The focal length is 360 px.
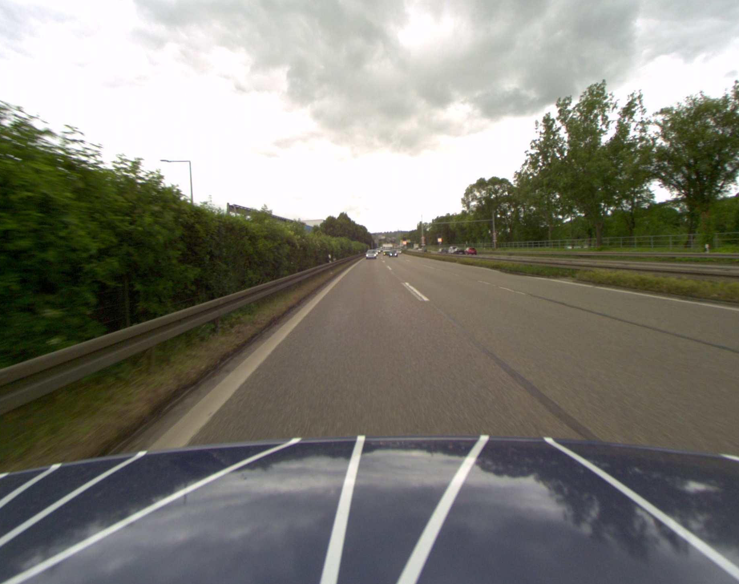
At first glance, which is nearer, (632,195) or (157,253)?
(157,253)

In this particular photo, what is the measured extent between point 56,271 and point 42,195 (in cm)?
73

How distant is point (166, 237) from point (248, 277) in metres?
4.94

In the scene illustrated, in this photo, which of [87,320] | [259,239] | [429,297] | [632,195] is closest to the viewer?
[87,320]

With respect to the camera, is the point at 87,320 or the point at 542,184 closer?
the point at 87,320

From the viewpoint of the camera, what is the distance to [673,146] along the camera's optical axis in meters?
25.6

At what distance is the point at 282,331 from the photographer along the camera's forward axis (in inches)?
309

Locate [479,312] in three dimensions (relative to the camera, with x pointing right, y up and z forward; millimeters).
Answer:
(2800, -489, 9515)

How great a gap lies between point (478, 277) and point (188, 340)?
56.7ft

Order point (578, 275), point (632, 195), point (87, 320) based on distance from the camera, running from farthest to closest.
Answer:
1. point (632, 195)
2. point (578, 275)
3. point (87, 320)

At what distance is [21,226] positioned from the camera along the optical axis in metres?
3.22

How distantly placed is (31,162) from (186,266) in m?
3.94

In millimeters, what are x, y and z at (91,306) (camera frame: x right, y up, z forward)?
(-3470, -168, 4518)

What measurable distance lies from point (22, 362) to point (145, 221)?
2.47 meters

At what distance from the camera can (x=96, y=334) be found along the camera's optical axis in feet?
15.9

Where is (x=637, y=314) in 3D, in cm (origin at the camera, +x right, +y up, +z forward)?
(639, -49, 898)

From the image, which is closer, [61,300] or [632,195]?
[61,300]

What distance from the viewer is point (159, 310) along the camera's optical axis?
5.90m

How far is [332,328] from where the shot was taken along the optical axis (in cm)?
805

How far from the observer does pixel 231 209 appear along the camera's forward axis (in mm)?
46100

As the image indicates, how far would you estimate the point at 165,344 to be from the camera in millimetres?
4634

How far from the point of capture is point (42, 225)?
3.59 m

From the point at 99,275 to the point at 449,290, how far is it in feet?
38.7
